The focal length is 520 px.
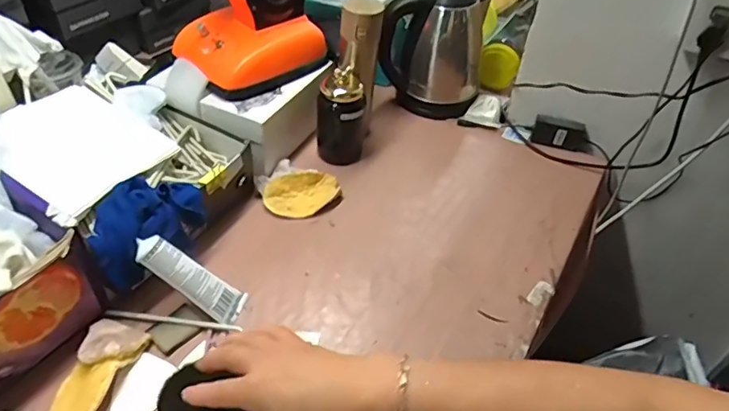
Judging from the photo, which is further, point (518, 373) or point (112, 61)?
point (112, 61)

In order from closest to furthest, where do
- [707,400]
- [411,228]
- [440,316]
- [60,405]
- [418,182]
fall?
[707,400] < [60,405] < [440,316] < [411,228] < [418,182]

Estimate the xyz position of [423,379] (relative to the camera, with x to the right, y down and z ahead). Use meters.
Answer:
(0.043, 0.124, 0.374)

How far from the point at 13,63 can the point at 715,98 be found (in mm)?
1037

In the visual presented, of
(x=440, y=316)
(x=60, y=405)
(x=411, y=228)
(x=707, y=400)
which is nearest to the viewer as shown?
(x=707, y=400)

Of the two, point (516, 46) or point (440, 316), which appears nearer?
point (440, 316)

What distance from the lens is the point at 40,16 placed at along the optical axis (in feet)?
2.86

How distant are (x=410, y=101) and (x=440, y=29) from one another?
5.59 inches

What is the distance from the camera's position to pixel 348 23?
783 mm

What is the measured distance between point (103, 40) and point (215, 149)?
16.06 inches

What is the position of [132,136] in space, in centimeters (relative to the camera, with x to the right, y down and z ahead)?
(-34.2, -10.2, 76.2)

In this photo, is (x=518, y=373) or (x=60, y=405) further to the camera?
(x=60, y=405)

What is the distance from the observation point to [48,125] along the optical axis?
78.3 centimetres

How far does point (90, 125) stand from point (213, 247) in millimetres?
280

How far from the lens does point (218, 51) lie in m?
0.79

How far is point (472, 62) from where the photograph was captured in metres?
0.95

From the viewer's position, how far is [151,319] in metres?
0.64

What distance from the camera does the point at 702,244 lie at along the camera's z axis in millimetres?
963

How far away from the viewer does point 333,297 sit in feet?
2.25

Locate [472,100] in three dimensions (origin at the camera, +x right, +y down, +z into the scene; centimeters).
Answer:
(20.6, -20.0, 99.6)

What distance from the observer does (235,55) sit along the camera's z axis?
0.78 m

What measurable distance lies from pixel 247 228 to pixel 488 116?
0.50 metres
